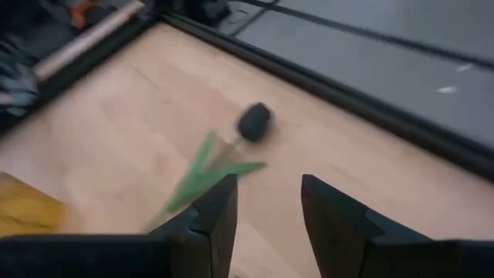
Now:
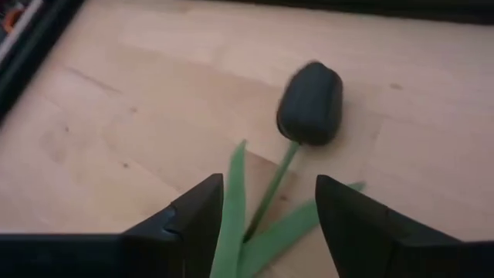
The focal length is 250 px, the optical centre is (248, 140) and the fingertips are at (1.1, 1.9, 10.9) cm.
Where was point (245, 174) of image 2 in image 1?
[212, 144]
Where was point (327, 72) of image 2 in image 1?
[266, 111]
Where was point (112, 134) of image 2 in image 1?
[148, 111]
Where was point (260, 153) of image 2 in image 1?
[222, 136]
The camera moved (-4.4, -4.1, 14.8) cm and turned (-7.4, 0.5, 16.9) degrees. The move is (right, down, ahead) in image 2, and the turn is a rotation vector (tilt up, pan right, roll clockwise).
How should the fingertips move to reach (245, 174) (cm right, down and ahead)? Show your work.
Match in image 1: (212, 144)
Lens distortion: small
Without the rotation = (212, 144) rotated by (7.4, -0.5, -16.9) degrees = (208, 123)
Parallax in y = 123 - 174 = -51 px
Pixels from centre = 123 - 140 = -17 px
Depth = (focal length × move down - pixels from centre × move ahead) / parallax = (250 × (-4.1) - (-17) × 14.8) / (-51) = (-1025 - (-251.6)) / (-51) = -773.4 / (-51) = 15.2 cm
Right of the camera = (x - centre x) × depth / focal length = (245 - 248) × 15.2 / 250 = -0.2 cm
Down from the camera = (y - centre y) × depth / focal length = (174 - 140) × 15.2 / 250 = 2.1 cm
From the fingertips = (right, down, depth) - fingertips = (-0.2, 2.1, 15.2) - (1.1, 1.9, 10.9) = (-1.3, 0.2, 4.3) cm
Would closing now pinch that exact spot? no
